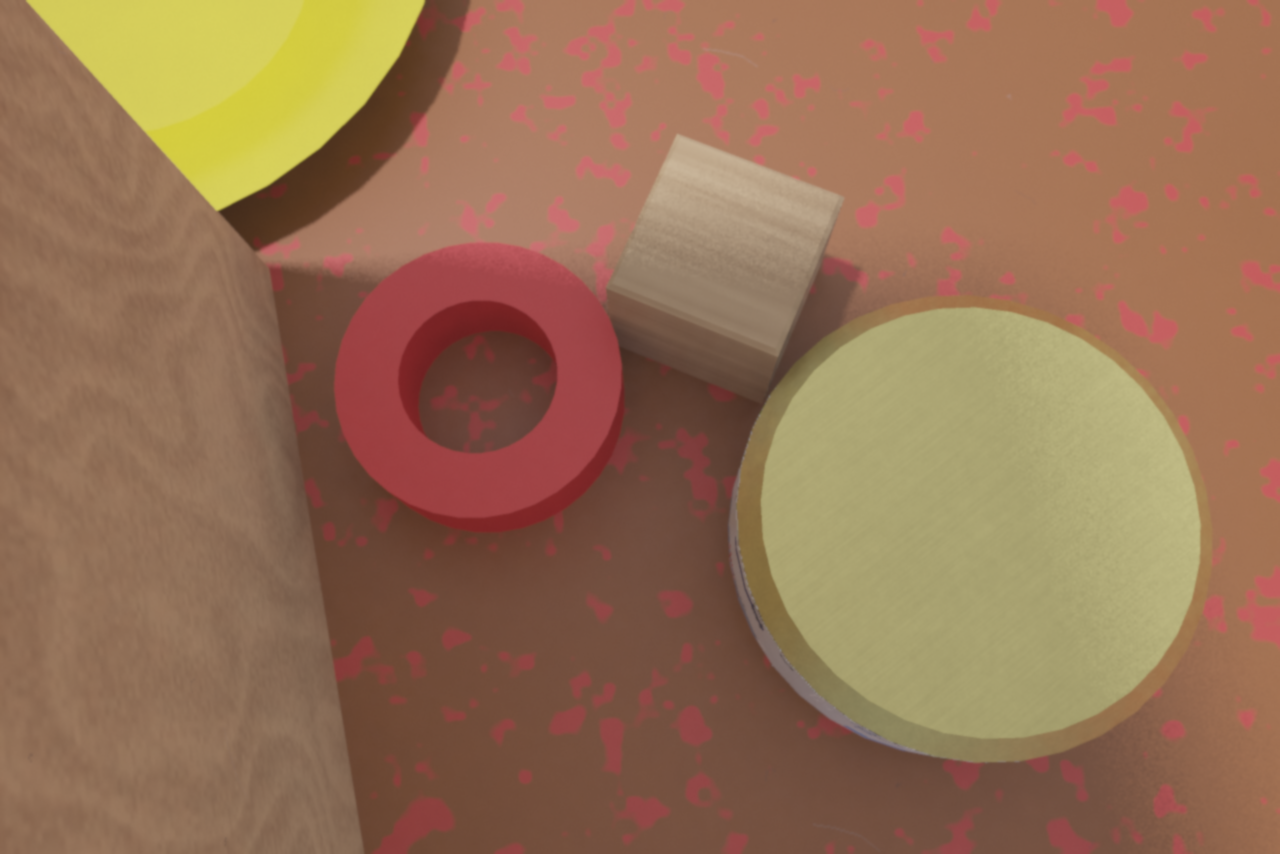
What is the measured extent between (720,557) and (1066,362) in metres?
0.08

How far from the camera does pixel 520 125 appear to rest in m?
0.25

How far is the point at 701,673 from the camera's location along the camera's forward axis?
220 mm

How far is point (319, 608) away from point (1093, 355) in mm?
158

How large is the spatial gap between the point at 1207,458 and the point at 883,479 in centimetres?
8.4

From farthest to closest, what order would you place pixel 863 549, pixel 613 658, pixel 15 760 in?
pixel 613 658 → pixel 863 549 → pixel 15 760

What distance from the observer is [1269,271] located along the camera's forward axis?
0.24 metres

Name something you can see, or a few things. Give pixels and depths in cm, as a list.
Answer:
- block [720,267]: 20.5 cm

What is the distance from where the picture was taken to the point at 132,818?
0.419 ft

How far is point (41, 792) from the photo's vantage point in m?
0.11

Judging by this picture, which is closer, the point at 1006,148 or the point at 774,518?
the point at 774,518

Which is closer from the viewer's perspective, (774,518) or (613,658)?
(774,518)

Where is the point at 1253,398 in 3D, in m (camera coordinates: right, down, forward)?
(0.131, -0.006, 0.232)

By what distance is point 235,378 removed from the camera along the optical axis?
203 mm

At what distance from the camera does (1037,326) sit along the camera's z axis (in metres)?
0.20

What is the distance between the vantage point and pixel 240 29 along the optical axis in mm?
255

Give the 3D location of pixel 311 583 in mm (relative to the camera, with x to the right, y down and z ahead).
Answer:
(-67, 32, 220)

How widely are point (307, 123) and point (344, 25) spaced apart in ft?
0.09
